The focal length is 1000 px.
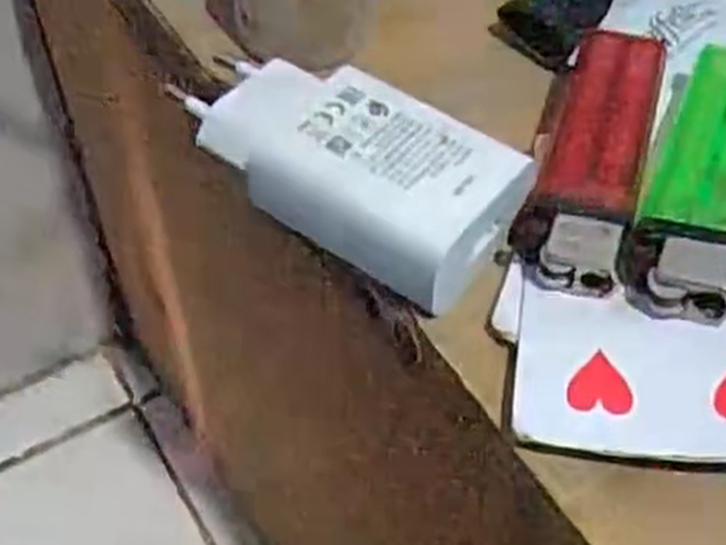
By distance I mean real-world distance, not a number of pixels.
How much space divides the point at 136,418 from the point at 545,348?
0.428 meters

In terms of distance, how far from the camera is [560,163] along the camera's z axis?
0.231 m

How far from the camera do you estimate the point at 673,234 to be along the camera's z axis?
0.695 feet

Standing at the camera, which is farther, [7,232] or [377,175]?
[7,232]

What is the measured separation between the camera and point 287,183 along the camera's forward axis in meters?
0.221

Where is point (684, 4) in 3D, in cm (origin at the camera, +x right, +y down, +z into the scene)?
(9.1, -7.6, 28.2)

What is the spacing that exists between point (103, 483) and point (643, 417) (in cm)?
43.5

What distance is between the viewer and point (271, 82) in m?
0.238

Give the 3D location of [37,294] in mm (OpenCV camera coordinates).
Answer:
(-199, 13, 613)

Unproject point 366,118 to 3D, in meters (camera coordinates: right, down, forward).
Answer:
(0.001, -0.035, 0.226)

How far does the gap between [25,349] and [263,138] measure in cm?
44.7

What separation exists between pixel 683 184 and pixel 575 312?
40mm

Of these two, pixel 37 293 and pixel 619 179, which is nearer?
pixel 619 179

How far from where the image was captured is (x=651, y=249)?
0.209m

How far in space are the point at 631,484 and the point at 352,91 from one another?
0.107 metres

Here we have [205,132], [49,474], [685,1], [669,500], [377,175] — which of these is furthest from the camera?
[49,474]

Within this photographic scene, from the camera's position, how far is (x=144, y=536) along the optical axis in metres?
0.552

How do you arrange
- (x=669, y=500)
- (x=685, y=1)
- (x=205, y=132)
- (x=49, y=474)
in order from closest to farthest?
(x=669, y=500)
(x=205, y=132)
(x=685, y=1)
(x=49, y=474)

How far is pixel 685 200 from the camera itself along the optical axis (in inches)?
8.66

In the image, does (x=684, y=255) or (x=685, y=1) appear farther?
(x=685, y=1)

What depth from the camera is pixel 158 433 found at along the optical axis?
0.586m

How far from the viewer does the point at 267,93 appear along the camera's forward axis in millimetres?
235
